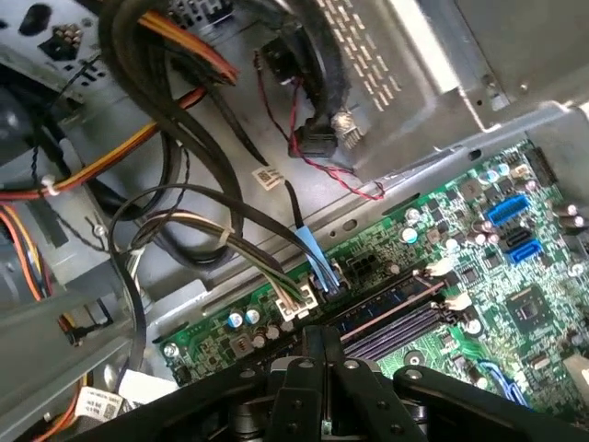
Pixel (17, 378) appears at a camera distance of 0.120 metres.
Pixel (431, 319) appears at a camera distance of 0.200 metres.
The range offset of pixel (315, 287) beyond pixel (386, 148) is 0.064 metres.
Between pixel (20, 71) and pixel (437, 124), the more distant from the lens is pixel (20, 71).
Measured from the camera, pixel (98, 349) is 0.156 metres away.
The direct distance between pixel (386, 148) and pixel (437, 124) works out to 0.045 metres.
